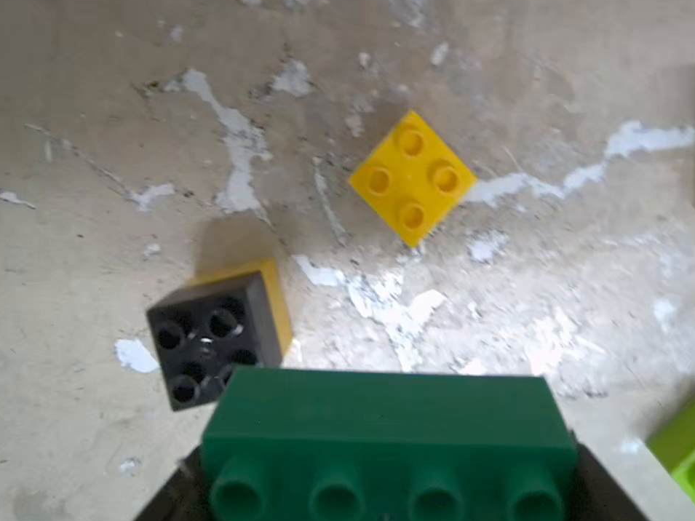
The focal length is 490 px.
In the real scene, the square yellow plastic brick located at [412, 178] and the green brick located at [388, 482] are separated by 9.7 cm, point to point.
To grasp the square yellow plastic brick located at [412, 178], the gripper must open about 3.2 cm.
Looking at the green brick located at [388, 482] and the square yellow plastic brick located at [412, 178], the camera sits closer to the green brick.
